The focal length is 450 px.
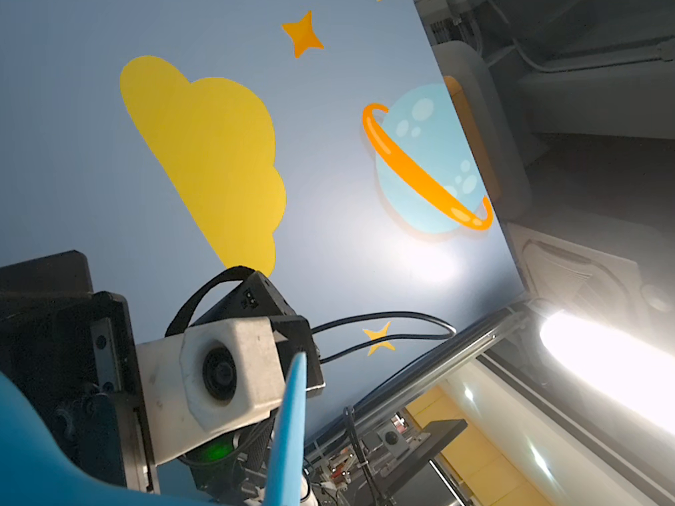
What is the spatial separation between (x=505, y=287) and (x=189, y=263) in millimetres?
581

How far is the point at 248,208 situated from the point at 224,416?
0.556 m

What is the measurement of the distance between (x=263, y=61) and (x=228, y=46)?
0.052m

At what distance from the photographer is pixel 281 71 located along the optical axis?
0.649 metres

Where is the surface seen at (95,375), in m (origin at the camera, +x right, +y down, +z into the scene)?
(-0.103, 0.049, 0.173)

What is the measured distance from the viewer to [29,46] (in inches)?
20.68

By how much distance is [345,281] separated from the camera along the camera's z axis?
2.561ft

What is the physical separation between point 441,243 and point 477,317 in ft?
0.548

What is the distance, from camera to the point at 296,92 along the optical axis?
26.14 inches

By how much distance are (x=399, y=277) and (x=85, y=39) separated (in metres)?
0.589

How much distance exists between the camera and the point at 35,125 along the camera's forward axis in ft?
1.803

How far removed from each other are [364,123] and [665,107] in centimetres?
197.1

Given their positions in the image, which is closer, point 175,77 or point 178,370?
point 178,370

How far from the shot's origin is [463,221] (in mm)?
828

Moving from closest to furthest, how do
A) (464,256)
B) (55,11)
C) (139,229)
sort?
(55,11) → (139,229) → (464,256)

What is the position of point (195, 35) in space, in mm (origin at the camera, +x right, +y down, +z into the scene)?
(-196, -273, 594)

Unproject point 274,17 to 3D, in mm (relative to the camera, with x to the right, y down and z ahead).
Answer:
(-93, -299, 625)

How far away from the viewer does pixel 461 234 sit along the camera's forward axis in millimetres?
835

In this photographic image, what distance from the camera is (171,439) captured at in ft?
0.563

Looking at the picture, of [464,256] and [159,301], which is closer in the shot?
[159,301]

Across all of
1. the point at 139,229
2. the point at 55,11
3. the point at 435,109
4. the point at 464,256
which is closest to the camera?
the point at 55,11

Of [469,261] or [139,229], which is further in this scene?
[469,261]

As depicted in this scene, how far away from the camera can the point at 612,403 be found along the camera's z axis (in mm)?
705
